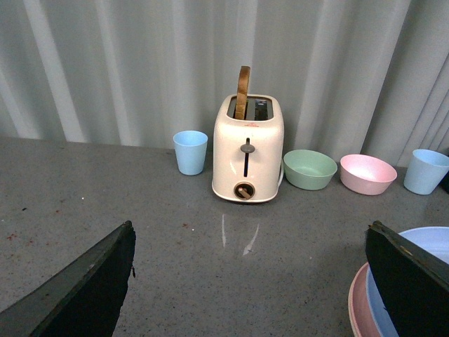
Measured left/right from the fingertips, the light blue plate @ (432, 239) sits 25.2 cm right.
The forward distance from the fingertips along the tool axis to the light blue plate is 18.1 cm.
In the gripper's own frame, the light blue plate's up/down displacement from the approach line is 17.6 cm down.
